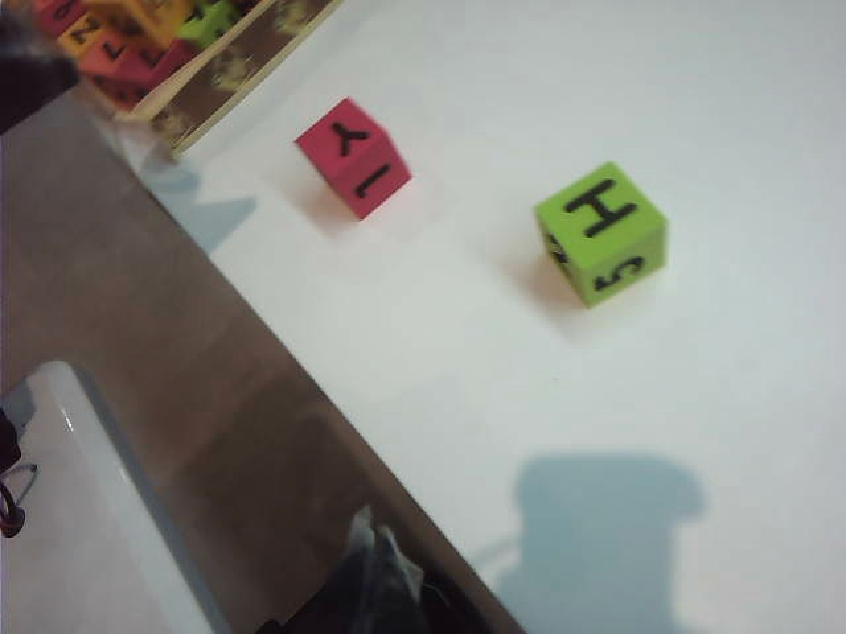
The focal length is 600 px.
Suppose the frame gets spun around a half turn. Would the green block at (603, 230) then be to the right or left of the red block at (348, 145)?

left

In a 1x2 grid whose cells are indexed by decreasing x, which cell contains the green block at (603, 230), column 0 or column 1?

column 0

